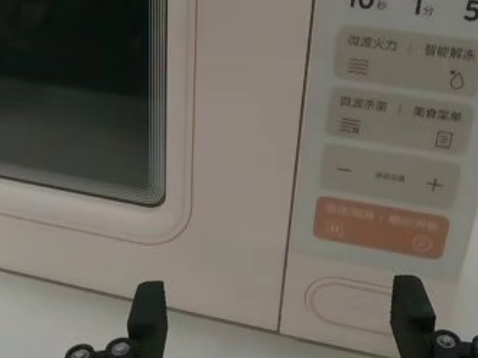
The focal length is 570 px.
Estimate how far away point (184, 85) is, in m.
0.26
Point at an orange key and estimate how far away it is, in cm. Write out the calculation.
Position in the image: (380, 230)
Edges: (315, 216), (445, 239)
Size in pixels = sqrt((445 - 315)^2 + (239 - 216)^2) = 132 px
True size: about 5.9 cm
Depth = focal length * true size / size in pixels = 570 * 5.9 / 132 = 25.5 cm
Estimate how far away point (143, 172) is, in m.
0.28
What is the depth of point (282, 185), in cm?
26.5
